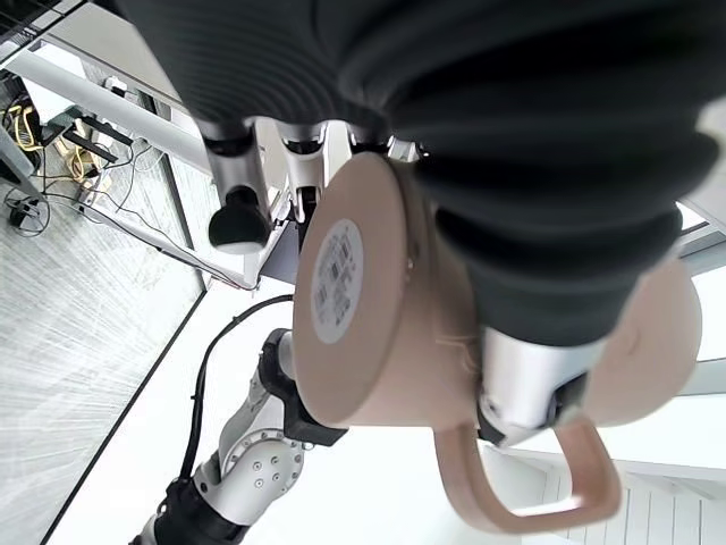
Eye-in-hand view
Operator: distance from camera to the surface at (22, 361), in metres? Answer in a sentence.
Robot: The camera sees the surface at (22, 361) at a depth of 1.33 m.
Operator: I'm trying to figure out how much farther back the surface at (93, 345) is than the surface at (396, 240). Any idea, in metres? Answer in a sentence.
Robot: Along the optical axis, the surface at (93, 345) is offset behind the surface at (396, 240) by 1.70 m.
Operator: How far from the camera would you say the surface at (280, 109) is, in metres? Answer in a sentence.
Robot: The surface at (280, 109) lies at roughly 0.08 m from the camera.
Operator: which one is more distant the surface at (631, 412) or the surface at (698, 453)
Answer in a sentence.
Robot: Given the surface at (631, 412) and the surface at (698, 453), the farther one from the lens is the surface at (698, 453).
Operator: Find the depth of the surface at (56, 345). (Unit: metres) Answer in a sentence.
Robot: The z-distance from the camera to the surface at (56, 345) is 1.48 m.
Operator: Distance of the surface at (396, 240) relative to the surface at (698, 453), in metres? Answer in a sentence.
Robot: The distance from the surface at (698, 453) to the surface at (396, 240) is 2.24 m.
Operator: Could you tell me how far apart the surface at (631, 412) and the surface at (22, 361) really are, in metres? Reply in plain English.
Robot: Straight-line distance, the surface at (631, 412) to the surface at (22, 361): 1.86 m.
